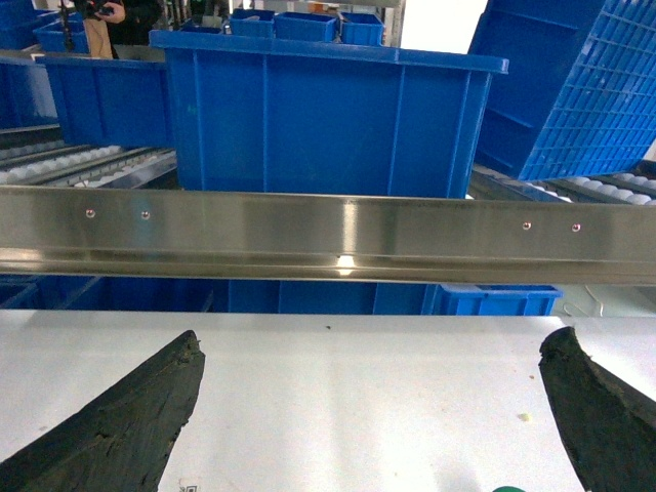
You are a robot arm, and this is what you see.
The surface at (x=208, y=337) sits 0.488 m from the camera.
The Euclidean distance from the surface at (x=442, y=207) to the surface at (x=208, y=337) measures 0.309 m.
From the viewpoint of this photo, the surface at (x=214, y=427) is 0.381 m away.
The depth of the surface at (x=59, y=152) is 0.862 m.
